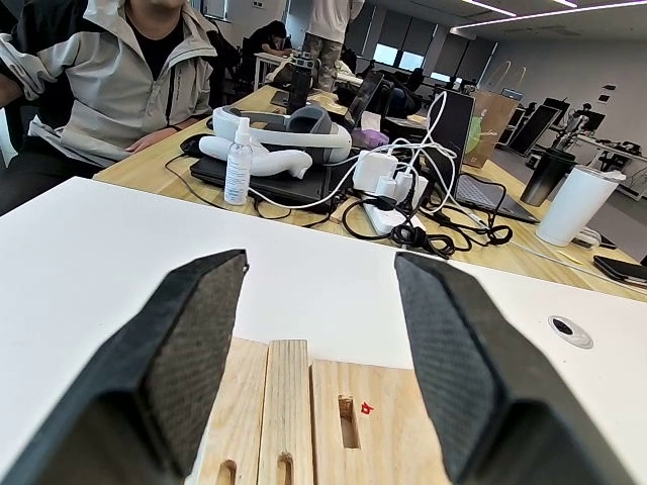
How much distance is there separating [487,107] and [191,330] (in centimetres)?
133.3

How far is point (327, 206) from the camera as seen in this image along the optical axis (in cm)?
56.5

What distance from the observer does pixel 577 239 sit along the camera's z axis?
2.420 feet

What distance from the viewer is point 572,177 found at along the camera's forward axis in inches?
25.73

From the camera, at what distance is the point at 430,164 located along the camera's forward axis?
672mm

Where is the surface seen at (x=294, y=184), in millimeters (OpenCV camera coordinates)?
(-51, -126, 584)

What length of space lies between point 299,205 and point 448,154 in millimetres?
339

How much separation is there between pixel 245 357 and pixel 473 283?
22.7 centimetres

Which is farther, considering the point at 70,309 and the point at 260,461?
the point at 70,309

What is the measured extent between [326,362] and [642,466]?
31.3 cm

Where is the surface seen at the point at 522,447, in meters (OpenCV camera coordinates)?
(0.033, 0.032, 0.050)

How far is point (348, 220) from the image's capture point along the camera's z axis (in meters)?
0.57

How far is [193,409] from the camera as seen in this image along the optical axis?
66 millimetres

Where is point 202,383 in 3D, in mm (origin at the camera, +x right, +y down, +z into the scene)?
(-27, 30, 69)

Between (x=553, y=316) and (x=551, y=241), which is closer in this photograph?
(x=553, y=316)

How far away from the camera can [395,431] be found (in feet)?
0.74

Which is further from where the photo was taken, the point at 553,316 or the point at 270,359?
the point at 553,316

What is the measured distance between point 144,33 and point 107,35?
87mm

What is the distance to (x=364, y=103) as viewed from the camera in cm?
90.9

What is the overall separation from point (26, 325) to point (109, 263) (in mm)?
100

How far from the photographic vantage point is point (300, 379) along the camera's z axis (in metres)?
0.25

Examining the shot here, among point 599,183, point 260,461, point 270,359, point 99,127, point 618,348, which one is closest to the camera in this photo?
point 260,461

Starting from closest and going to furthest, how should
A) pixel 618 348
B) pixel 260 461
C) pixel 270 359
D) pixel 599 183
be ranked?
1. pixel 260 461
2. pixel 270 359
3. pixel 618 348
4. pixel 599 183
